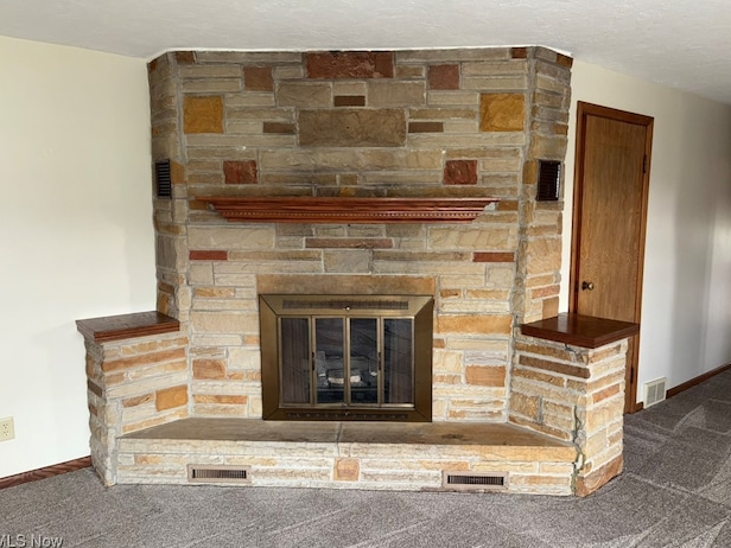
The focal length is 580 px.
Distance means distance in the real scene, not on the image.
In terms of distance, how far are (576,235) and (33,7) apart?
2808 mm

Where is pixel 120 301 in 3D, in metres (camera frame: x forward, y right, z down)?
(3.04, -1.29, 0.15)

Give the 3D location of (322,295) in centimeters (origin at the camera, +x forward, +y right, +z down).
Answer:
(292, -22, 11)

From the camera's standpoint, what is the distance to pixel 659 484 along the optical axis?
113 inches

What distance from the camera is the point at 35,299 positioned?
278 centimetres

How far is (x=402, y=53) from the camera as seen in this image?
274 centimetres

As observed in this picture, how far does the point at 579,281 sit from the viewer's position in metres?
3.33

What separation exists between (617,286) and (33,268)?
10.8 feet

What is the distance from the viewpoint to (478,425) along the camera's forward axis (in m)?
2.94

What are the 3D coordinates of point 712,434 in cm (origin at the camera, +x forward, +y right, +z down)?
(349, 211, 98)

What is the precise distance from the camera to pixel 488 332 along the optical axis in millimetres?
2923

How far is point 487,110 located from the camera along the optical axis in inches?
109

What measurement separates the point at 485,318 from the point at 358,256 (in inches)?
28.1

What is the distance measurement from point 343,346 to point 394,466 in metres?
0.64

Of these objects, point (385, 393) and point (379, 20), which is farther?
point (385, 393)

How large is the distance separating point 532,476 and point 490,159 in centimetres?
153

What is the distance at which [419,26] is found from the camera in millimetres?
2418

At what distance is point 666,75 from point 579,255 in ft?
3.93

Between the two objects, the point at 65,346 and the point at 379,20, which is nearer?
the point at 379,20

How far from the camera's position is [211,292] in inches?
117
